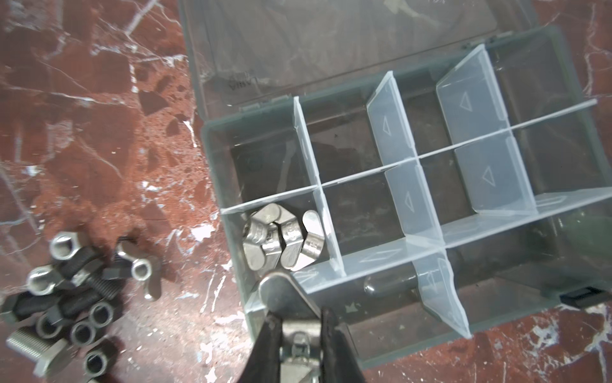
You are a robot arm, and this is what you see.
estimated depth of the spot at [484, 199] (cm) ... 19
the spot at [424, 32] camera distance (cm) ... 22
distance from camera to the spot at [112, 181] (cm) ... 21
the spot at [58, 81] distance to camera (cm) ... 21
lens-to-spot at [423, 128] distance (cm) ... 21
